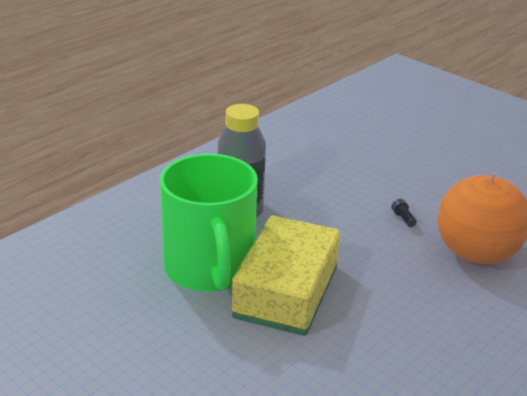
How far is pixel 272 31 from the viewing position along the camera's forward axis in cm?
365.0

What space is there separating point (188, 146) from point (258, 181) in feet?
6.648

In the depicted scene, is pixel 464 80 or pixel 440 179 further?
pixel 464 80

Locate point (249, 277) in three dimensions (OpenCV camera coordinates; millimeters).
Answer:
(-11, 63, 674)

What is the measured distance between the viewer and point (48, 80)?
3.185 m

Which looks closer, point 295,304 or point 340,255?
point 295,304

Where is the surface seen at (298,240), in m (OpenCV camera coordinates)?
(0.029, 0.036, 0.718)

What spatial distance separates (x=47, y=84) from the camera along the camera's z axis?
3155 mm

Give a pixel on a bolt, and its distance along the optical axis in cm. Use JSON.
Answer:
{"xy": [403, 212], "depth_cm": 81.2}

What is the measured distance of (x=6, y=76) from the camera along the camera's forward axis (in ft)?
10.508

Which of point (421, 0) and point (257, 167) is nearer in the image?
point (257, 167)

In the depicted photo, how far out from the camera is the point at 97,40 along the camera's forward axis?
351.8 centimetres

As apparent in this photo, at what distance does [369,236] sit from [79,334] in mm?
283

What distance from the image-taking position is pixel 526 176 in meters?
0.896

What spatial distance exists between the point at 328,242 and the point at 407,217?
0.400 feet

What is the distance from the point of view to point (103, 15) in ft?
12.302

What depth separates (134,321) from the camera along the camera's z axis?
0.688 m

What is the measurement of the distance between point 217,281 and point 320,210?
18.6 cm
